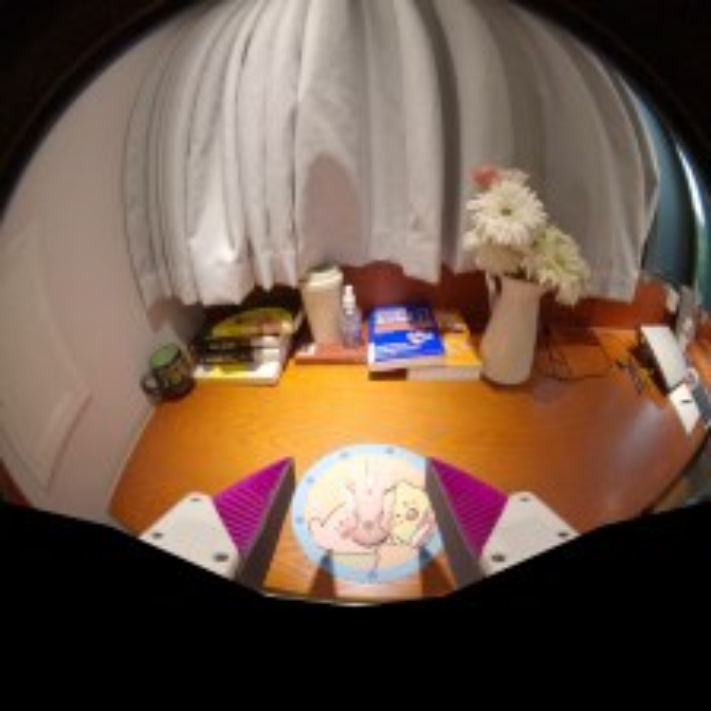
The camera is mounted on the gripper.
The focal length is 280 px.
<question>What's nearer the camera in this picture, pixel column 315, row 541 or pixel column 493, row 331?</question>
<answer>Pixel column 315, row 541 is in front.</answer>
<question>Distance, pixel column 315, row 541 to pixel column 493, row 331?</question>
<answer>About 45.9 cm apart.</answer>
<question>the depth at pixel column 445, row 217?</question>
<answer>The depth is 46.1 cm.</answer>
